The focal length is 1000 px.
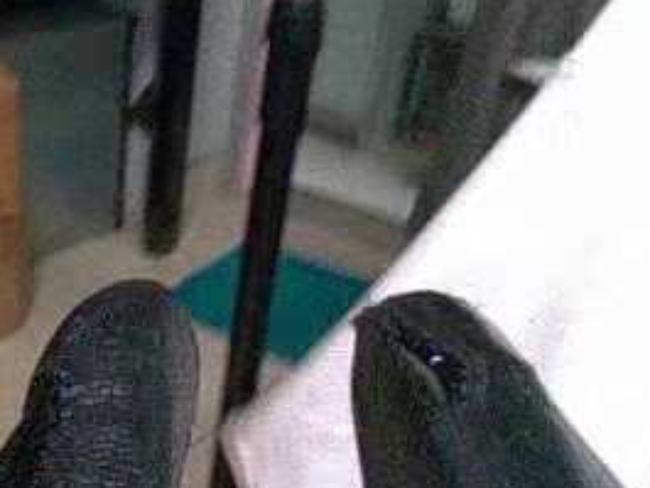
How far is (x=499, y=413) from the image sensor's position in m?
0.074

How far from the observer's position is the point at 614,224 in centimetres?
32.0

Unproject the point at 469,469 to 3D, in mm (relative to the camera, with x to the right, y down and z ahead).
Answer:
(10, 16, 70)

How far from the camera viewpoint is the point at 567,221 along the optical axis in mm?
325

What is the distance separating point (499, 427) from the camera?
2.86 inches

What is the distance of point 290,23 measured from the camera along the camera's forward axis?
523 millimetres

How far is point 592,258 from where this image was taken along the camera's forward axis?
32.3cm

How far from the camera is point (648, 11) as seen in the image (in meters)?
0.322

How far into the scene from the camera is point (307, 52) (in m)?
0.531

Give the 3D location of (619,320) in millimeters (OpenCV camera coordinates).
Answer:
(90, 24, 321)

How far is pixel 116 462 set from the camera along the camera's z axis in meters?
0.066

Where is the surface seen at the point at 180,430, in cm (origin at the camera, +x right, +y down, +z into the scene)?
(-1.2, 1.5, 7.8)
